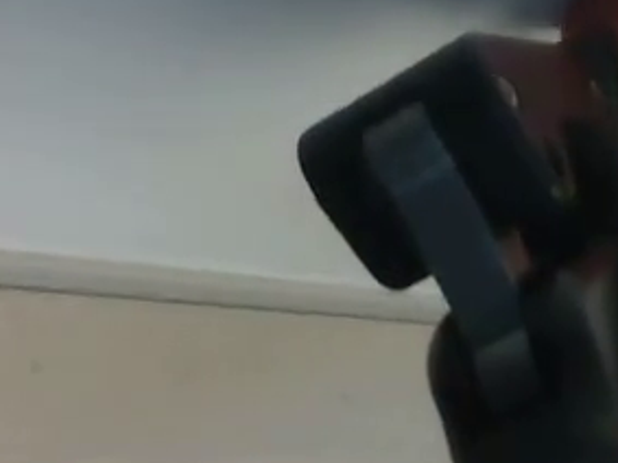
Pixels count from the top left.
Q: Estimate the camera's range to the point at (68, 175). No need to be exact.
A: Around 30 centimetres.
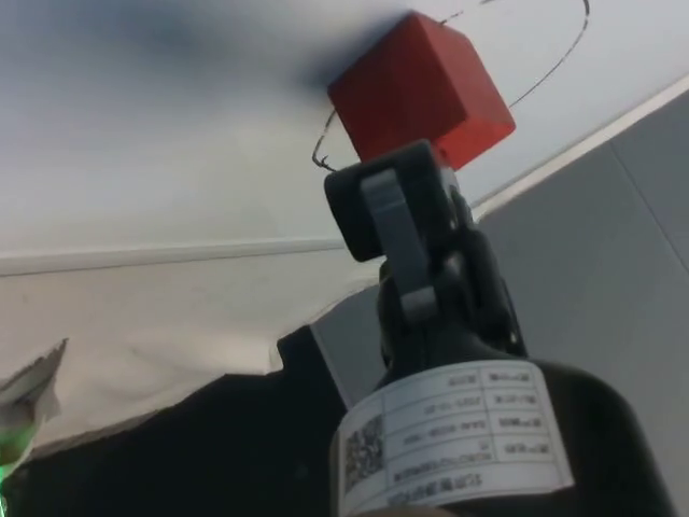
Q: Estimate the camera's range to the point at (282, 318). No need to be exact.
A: Around 78 centimetres.
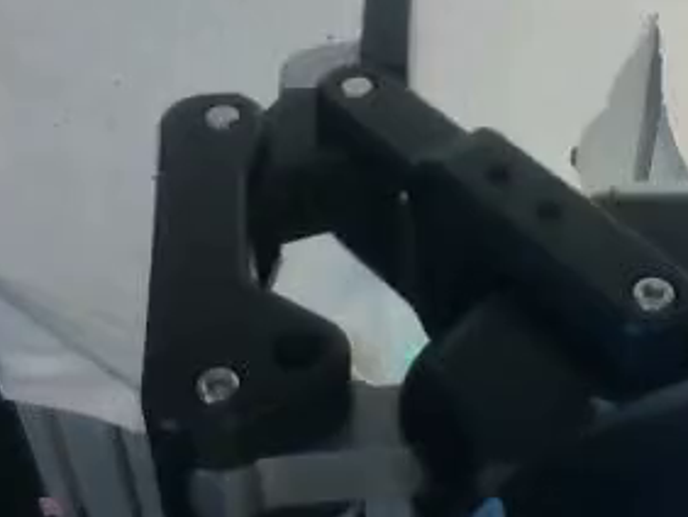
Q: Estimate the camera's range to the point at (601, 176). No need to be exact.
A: Around 76 centimetres.
